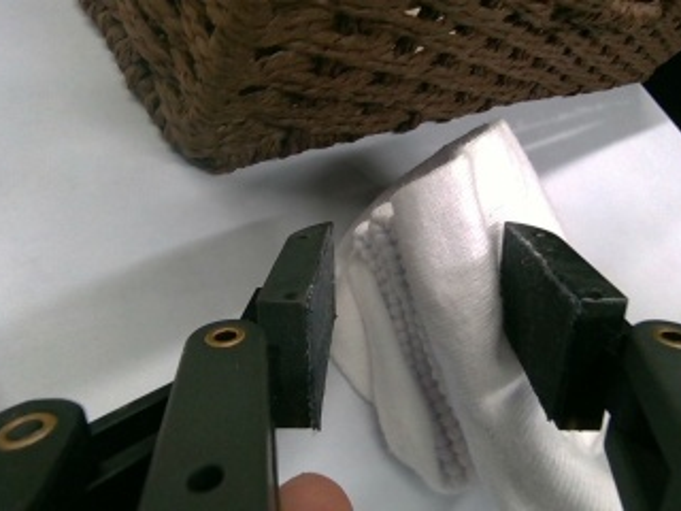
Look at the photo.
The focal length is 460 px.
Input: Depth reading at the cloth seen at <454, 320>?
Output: 9.1cm
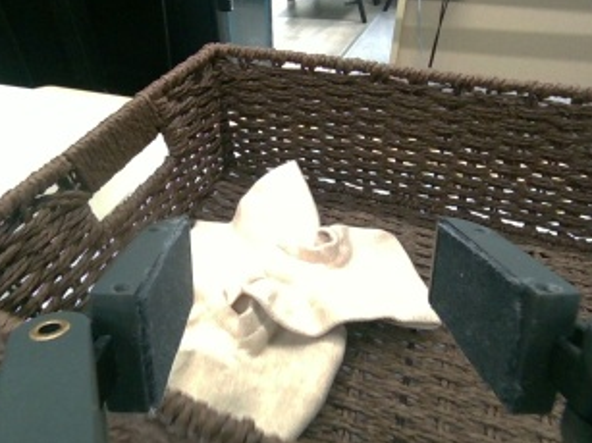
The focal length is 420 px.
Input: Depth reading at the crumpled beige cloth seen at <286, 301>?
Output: 24.4cm
